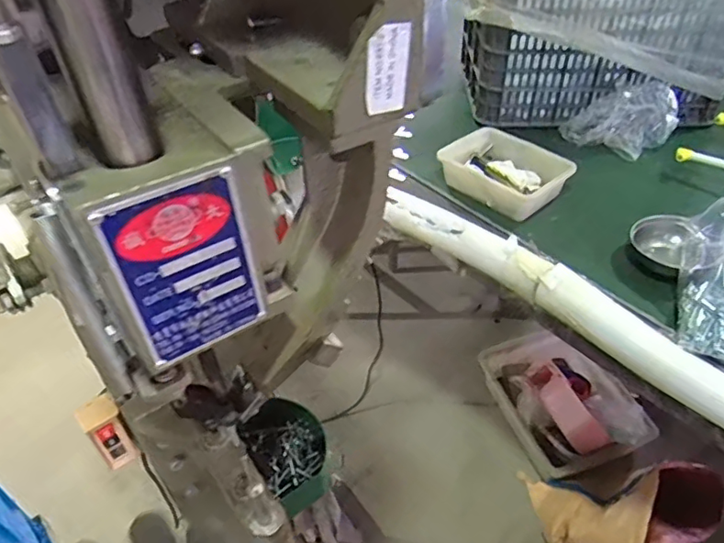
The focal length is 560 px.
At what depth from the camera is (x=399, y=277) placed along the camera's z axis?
2363mm

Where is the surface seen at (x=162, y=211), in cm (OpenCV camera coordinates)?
(-9.7, -2.9, 28.3)

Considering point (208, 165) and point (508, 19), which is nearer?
point (208, 165)

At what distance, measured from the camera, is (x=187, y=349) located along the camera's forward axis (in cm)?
34.0

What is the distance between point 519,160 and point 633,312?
1.587ft

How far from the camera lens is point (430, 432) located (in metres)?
1.76

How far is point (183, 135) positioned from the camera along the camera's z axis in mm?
307

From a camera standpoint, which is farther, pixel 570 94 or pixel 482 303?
pixel 482 303

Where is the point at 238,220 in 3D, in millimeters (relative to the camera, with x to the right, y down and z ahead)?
(-67, -28, 312)

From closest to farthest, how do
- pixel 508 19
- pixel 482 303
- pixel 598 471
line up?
pixel 508 19, pixel 598 471, pixel 482 303

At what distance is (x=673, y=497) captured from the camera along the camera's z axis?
132.0 cm

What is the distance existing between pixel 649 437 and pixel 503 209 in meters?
0.92

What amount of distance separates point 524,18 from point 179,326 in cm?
116.0

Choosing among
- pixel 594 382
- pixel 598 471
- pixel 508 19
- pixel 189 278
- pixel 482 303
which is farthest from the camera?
pixel 482 303

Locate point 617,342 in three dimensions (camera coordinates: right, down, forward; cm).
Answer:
(40.7, 11.4, 86.7)

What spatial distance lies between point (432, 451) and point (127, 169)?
161.6 cm

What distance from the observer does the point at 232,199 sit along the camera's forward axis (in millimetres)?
302

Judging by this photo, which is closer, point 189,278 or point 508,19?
point 189,278

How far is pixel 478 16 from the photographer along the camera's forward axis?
4.252ft

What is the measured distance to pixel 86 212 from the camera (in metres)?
0.26

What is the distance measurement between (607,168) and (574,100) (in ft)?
0.69

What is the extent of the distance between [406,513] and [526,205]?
3.416 ft

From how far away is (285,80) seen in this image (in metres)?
0.32
